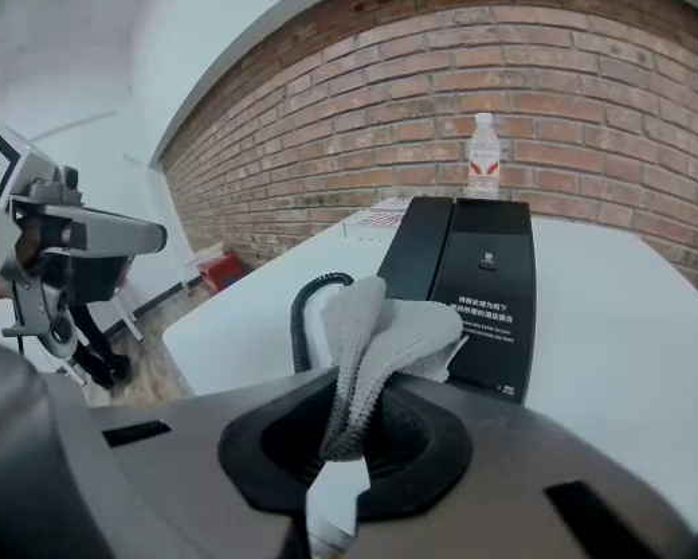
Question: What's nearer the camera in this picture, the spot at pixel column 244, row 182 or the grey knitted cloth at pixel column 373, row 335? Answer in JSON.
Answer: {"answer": "grey knitted cloth at pixel column 373, row 335"}

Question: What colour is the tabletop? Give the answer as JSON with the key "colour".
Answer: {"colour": "white"}

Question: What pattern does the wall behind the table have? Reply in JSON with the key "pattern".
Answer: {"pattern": "brick"}

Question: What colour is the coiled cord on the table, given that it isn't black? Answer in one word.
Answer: Black

